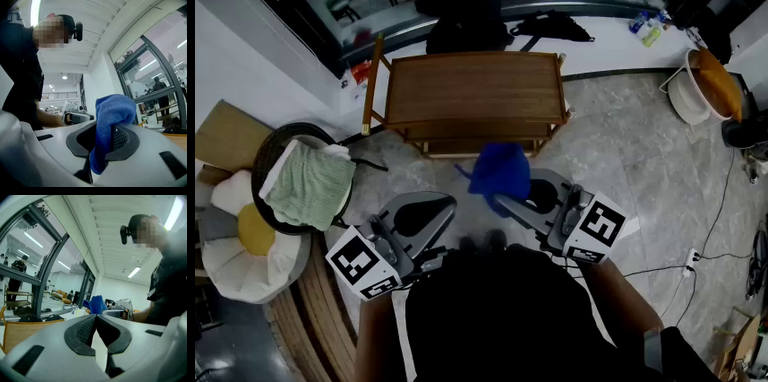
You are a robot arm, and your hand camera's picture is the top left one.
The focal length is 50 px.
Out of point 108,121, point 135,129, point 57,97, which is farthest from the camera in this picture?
point 57,97

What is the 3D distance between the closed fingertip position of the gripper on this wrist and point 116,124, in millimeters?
38

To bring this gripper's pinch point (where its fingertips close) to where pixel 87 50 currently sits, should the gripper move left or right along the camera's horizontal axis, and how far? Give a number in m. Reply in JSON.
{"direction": "left", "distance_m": 0.265}

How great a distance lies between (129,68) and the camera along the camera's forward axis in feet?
3.123

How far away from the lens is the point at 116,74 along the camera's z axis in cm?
119.6

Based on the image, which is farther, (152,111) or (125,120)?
(152,111)

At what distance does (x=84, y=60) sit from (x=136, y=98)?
2.225m

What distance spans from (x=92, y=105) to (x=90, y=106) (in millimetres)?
351

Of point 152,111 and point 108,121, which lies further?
point 152,111

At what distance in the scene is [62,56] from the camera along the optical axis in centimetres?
166.5

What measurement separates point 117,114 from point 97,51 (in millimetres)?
1964

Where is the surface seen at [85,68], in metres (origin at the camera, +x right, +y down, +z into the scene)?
(-0.369, -1.114, 2.331)

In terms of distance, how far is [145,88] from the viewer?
68.7cm

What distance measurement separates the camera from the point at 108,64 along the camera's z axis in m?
1.223

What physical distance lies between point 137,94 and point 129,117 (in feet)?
3.532

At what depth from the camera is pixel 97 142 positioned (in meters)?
0.082

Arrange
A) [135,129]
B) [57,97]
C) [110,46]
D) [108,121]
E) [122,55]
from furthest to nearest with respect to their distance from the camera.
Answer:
[57,97]
[110,46]
[122,55]
[108,121]
[135,129]

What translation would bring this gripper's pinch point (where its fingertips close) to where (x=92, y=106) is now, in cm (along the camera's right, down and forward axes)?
(-4.0, 45.1, 208.1)

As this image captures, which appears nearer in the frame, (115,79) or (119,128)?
(119,128)

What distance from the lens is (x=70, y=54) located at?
1.686 metres

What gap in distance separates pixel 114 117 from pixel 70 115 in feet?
0.597

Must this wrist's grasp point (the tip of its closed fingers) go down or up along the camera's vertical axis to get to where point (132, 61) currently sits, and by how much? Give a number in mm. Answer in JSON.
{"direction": "up", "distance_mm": 715}

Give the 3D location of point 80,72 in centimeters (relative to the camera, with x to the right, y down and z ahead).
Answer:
(-55.3, -90.4, 228.4)

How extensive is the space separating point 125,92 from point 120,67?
1.963 ft

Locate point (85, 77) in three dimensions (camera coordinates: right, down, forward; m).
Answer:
(-0.486, -0.931, 3.137)

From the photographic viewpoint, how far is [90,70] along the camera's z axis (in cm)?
233.0

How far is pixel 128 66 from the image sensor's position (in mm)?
965
